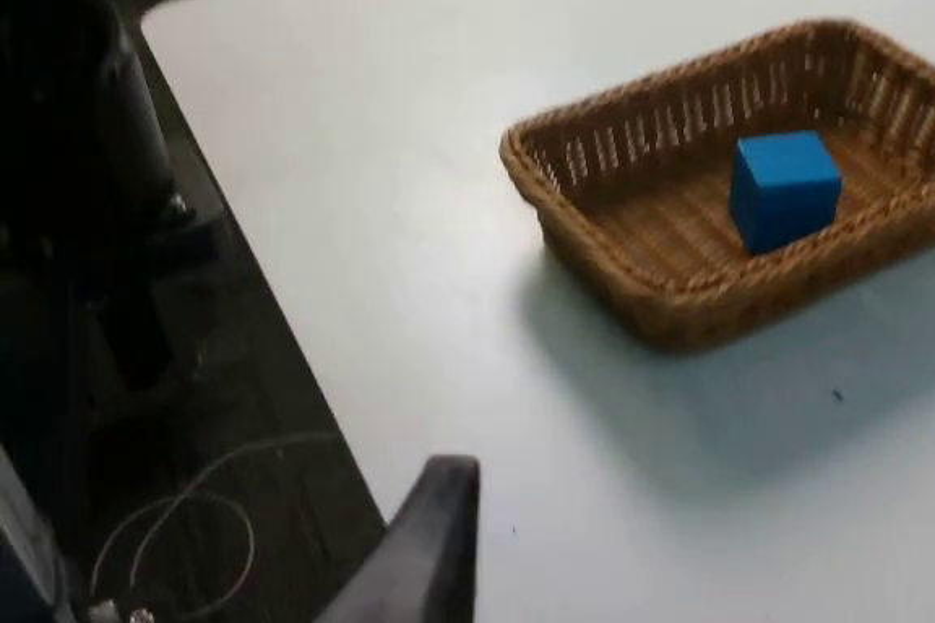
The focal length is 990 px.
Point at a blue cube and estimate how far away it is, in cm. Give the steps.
Pixel: (784, 193)
Edge pixels: (730, 199), (841, 184)
Size in pixels = √((841 - 730)² + (199 - 184)²) = 112 px
Physical size ≈ 6.9 cm
Distance = focal length × physical size / size in pixels = 990 × 6.9 / 112 = 61.0 cm
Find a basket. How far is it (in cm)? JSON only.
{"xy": [622, 172], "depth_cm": 66.5}
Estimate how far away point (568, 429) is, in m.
0.528
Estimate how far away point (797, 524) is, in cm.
48.2
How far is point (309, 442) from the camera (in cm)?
149.4
